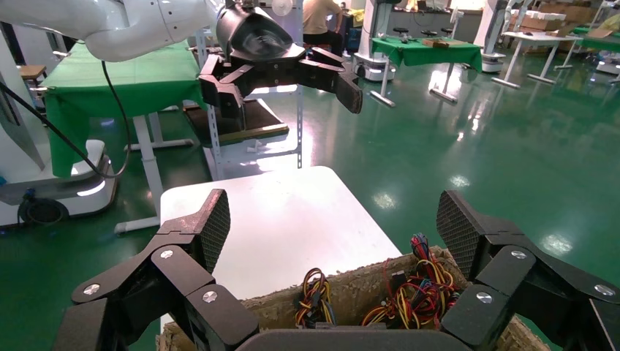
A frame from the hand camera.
**Question:** How far is the spot at [443, 175] from where the picture was taken? Report lengths in millimeters.
**Answer:** 2369

**Question:** How far is the spot at [242, 287] from where the picture was taken? Report lengths in millimeters.
**Answer:** 702

**Question:** How far is the spot at [303, 265] from where the picture was taken? Report lengths in millimeters.
**Answer:** 766

**Question:** How far is the spot at [349, 313] from where the picture was taken? Report lengths in millimeters.
**Answer:** 443

**Question:** How far is the spot at [509, 113] from where the picture was taken? Report lengths in millimeters.
**Answer:** 3444

